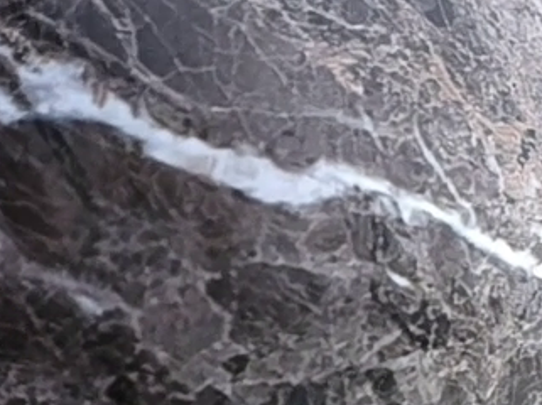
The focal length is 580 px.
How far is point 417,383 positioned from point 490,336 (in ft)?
0.078

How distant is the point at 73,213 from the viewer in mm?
91

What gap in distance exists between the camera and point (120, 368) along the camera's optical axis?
0.092m

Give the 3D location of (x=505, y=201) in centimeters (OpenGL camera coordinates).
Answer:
(5.7, 0.1, -13.3)

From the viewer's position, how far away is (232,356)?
3.98 inches

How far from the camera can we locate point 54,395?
0.286ft

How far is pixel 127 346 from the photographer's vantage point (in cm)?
9.3

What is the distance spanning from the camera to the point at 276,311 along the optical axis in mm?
105

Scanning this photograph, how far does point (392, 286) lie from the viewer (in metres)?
0.117

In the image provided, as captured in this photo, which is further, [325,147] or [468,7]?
[468,7]

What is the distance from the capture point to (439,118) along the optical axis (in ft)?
0.412

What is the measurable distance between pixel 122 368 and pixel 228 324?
0.067ft

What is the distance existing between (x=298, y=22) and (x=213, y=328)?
61 millimetres

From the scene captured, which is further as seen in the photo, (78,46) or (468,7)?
(468,7)

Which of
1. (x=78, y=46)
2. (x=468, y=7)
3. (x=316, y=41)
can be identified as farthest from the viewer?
(x=468, y=7)

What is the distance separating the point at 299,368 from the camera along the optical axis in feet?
0.350

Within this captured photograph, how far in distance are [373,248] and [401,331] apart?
19mm

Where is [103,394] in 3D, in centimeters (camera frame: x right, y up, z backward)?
(-2.8, -3.2, -9.1)

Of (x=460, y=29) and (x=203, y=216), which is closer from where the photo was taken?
(x=203, y=216)

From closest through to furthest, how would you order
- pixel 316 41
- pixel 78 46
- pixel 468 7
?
pixel 78 46
pixel 316 41
pixel 468 7

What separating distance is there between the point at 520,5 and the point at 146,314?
125 millimetres

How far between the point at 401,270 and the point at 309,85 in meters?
0.042

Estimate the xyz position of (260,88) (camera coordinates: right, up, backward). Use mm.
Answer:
(-2, 21, -107)
